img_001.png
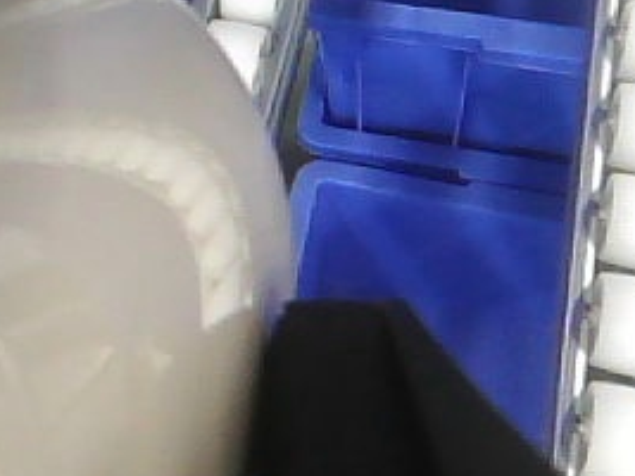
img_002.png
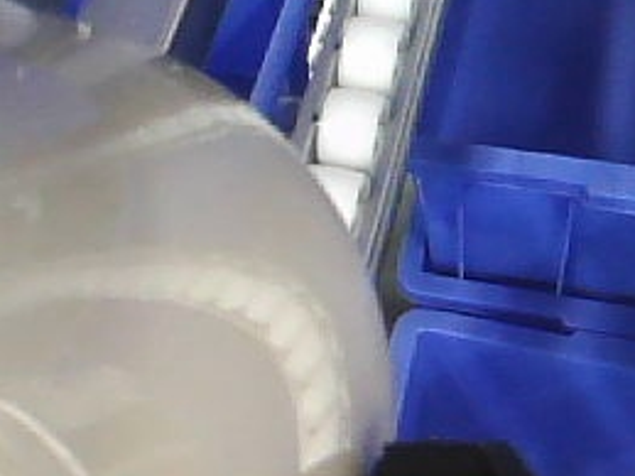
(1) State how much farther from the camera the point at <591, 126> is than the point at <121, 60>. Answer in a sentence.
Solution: The camera's distance to the point at <591, 126> is greater than its distance to the point at <121, 60> by 72.4 cm.
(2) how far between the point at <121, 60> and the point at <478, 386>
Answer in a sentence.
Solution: Going straight from the point at <121, 60> to the point at <478, 386> covers 71.1 cm.
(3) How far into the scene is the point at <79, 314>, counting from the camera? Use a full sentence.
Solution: The distance from the camera to the point at <79, 314> comes out to 8.0 cm.
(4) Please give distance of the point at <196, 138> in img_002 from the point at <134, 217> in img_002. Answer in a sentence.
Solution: The point at <196, 138> in img_002 and the point at <134, 217> in img_002 sit about 2.0 cm from each other.
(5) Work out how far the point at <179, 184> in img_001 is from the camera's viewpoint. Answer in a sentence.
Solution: The point at <179, 184> in img_001 sits 10.2 cm from the camera.
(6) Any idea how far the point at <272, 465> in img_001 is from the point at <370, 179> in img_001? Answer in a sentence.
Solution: The vector from the point at <272, 465> in img_001 to the point at <370, 179> in img_001 has a length of 70.1 cm.
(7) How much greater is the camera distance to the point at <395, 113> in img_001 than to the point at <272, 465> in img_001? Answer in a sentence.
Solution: Compared with the point at <272, 465> in img_001, the point at <395, 113> in img_001 is farther from the lens by 67.7 cm.
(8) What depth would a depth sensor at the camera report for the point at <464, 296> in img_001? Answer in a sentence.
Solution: Seen from the camera, the point at <464, 296> in img_001 lies at a depth of 84.7 cm.
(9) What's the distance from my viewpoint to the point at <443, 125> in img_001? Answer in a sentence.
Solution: The camera is separated from the point at <443, 125> in img_001 by 77.4 cm.
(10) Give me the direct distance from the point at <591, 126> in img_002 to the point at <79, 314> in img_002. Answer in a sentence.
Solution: The distance separating the point at <591, 126> in img_002 and the point at <79, 314> in img_002 is roughly 79.5 cm.
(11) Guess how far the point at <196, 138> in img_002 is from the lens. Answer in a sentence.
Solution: The camera sees the point at <196, 138> in img_002 at a depth of 11.0 cm.
